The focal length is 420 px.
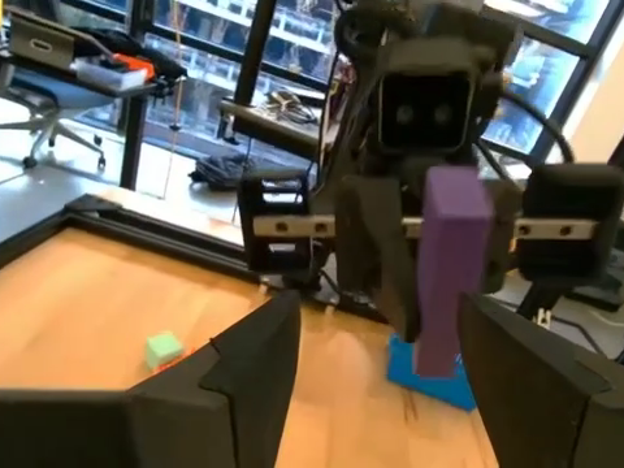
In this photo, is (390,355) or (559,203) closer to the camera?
(559,203)

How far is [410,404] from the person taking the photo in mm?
525

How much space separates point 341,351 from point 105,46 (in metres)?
1.941

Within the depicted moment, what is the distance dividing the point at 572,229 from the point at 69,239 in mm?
634

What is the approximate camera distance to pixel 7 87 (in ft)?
8.400

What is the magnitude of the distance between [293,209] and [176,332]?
349 millimetres

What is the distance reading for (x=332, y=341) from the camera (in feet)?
1.941

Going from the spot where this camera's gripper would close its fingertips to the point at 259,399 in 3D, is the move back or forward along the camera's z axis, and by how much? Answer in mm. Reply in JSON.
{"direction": "back", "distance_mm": 37}

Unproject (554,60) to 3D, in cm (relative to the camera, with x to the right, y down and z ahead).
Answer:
(179.6, -128.7, 298.5)

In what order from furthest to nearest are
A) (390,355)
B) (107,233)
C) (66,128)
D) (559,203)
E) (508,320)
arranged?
(66,128) → (107,233) → (390,355) → (559,203) → (508,320)

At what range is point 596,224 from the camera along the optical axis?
0.701 ft

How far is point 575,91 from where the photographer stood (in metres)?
2.962

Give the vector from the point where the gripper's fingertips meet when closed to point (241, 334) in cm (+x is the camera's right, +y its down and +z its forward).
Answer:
(-3.1, -0.1, -3.0)

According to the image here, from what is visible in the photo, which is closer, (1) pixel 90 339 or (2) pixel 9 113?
(1) pixel 90 339

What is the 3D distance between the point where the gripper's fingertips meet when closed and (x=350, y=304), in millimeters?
556

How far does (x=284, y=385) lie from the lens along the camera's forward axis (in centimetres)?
8.9

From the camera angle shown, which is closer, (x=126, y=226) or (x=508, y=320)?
(x=508, y=320)

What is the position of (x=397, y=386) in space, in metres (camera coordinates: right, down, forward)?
(0.113, 0.202, 0.547)

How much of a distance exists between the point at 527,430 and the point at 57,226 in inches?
27.29

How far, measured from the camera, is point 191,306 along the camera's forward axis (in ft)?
1.890

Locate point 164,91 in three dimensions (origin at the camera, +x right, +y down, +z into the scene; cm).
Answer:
(-72.7, -70.5, 213.5)

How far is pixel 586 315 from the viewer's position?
9.911 ft

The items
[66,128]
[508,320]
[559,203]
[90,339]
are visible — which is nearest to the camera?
[508,320]

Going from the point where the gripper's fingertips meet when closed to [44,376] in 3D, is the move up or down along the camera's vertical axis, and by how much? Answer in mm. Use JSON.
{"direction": "down", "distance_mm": 119}

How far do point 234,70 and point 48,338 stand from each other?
10.190 ft

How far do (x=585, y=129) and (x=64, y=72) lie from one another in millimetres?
3039

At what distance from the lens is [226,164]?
3.095 metres
